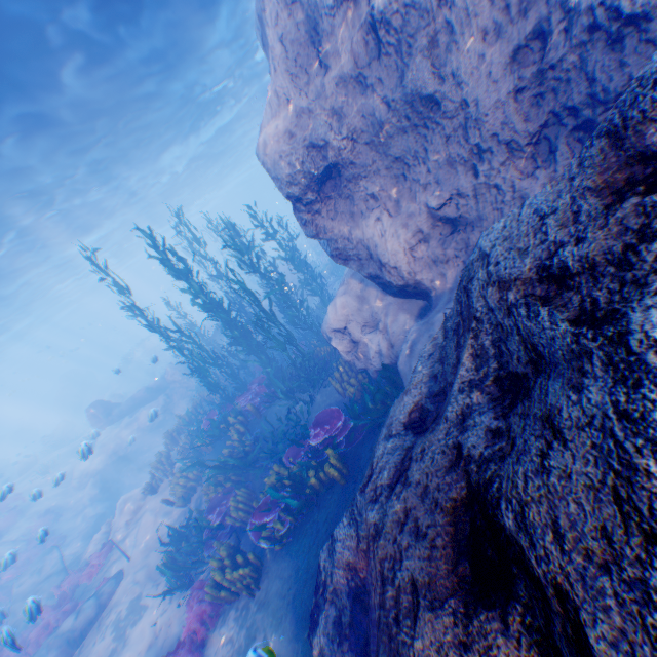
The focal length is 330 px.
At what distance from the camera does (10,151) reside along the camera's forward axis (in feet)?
37.6

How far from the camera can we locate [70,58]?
9781 millimetres

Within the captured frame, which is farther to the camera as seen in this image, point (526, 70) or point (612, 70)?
point (526, 70)

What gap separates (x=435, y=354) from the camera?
4.34m

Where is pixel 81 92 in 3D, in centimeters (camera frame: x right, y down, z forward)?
(-857, -817, 1140)

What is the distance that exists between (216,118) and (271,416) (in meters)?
22.2

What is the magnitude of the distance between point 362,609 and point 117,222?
32694 mm

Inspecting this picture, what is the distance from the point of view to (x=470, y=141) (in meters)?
5.46

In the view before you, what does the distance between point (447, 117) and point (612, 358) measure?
5504mm

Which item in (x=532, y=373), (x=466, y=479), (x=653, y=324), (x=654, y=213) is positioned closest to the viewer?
(x=653, y=324)

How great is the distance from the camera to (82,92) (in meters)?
11.4

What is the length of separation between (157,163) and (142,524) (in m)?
21.8

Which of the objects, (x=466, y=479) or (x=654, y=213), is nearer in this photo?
(x=654, y=213)

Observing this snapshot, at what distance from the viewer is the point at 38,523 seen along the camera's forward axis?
779 inches

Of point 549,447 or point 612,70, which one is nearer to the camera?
point 549,447

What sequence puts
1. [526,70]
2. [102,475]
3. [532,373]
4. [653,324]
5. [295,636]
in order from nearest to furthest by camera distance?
[653,324], [532,373], [526,70], [295,636], [102,475]

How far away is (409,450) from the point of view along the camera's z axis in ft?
12.4

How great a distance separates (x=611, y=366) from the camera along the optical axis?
1570mm

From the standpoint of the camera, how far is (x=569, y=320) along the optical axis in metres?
1.92

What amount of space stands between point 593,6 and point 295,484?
29.1ft

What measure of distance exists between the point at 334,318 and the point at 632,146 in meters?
7.29

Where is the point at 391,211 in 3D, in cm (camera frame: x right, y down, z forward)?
(135, -249, 702)

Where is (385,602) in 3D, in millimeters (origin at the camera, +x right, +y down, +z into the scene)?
(501, 2407, 2891)
